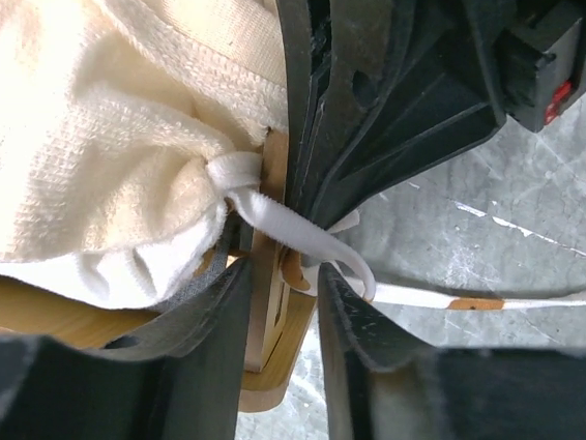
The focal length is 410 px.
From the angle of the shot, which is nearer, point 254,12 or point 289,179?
point 254,12

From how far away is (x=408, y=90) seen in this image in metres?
0.111

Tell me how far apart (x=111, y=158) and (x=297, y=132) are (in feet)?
0.170

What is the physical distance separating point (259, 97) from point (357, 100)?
3.5 cm

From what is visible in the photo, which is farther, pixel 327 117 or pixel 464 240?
pixel 464 240

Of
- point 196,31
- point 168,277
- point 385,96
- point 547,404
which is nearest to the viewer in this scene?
point 547,404

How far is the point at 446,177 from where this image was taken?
0.227m

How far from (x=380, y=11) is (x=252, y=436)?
0.277 metres

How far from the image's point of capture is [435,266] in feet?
0.772

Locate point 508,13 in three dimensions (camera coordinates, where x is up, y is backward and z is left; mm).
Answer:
(42, -80, -44)

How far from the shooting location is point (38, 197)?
99mm

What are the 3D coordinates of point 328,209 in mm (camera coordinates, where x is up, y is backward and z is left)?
(4, -140, -12)

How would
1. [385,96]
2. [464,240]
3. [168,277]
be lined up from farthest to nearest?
[464,240] → [168,277] → [385,96]

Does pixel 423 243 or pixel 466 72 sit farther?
pixel 423 243

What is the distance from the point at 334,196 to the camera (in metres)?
0.135

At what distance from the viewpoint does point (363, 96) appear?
0.091m

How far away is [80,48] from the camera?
10.0 cm

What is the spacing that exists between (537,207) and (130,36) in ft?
0.710

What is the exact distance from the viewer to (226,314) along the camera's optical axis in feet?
0.350

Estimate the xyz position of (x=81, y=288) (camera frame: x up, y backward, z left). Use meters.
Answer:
(-0.021, -0.126, 0.065)

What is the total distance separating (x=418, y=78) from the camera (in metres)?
0.110

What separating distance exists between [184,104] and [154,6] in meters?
0.026

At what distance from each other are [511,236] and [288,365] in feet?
0.485
